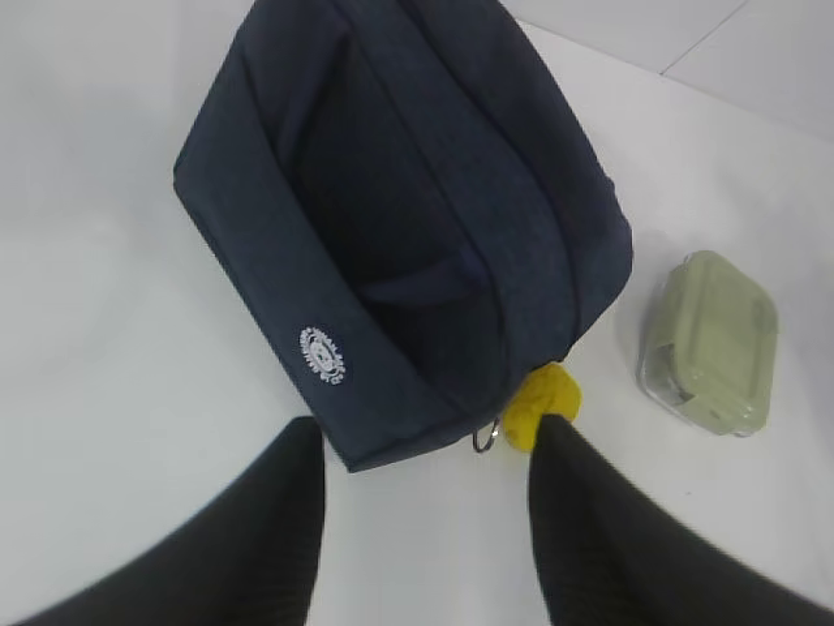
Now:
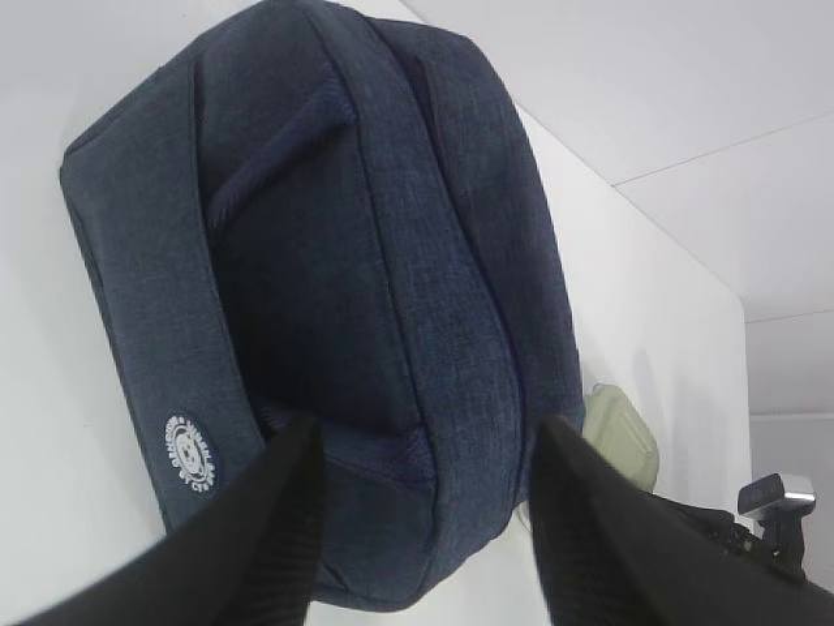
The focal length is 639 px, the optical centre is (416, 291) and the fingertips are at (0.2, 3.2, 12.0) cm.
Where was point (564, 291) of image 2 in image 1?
[581, 132]
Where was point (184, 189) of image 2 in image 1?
[257, 143]
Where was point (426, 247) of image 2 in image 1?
[440, 114]
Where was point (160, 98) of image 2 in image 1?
[224, 92]
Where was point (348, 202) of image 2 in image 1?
[367, 96]
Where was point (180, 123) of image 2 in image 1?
[242, 101]
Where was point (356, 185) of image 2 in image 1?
[368, 80]
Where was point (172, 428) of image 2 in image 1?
[305, 340]
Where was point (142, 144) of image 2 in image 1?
[222, 133]
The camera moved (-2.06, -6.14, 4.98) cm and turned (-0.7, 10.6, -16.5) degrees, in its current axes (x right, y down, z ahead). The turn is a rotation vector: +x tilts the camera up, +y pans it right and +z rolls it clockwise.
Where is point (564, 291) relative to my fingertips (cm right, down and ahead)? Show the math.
In image 1: (581, 132)
Lens distortion: small
Without the rotation = (581, 132) rotated by (0.7, -10.6, 16.5) degrees = (499, 165)
Parallax in y = 165 - 291 = -126 px
Pixels from centre = 165 - 291 = -126 px
Depth = (focal length × move down - pixels from centre × move ahead) / parallax = (639 × (-6.14) - (-126) × 4.98) / (-126) = (-3923.46 - (-627.48)) / (-126) = -3295.98 / (-126) = 26.2 cm
Right of the camera = (x - centre x) × depth / focal length = (564 - 416) × 26.2 / 639 = 6.1 cm
Down from the camera = (y - centre y) × depth / focal length = (291 - 291) × 26.2 / 639 = 0.0 cm
Offset = (right, down, depth) - fingertips = (6.1, 0.0, 26.2) - (0.2, 3.2, 12.0) = (5.9, -3.2, 14.2) cm
Would closing now pinch that exact spot? no
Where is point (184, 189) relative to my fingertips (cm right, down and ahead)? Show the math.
In image 1: (257, 143)
Lens distortion: small
Without the rotation = (257, 143) rotated by (0.7, -10.6, 16.5) degrees = (179, 67)
Parallax in y = 67 - 189 = -122 px
Pixels from centre = 67 - 291 = -224 px
Depth = (focal length × move down - pixels from centre × move ahead) / parallax = (639 × (-6.14) - (-224) × 4.98) / (-122) = (-3923.46 - (-1115.52)) / (-122) = -2807.94 / (-122) = 23.0 cm
Right of the camera = (x - centre x) × depth / focal length = (184 - 416) × 23.0 / 639 = -8.4 cm
Down from the camera = (y - centre y) × depth / focal length = (189 - 291) × 23.0 / 639 = -3.7 cm
Offset = (right, down, depth) - fingertips = (-8.4, -3.7, 23.0) - (0.2, 3.2, 12.0) = (-8.6, -6.9, 11.0) cm
Would closing now pinch that exact spot? no
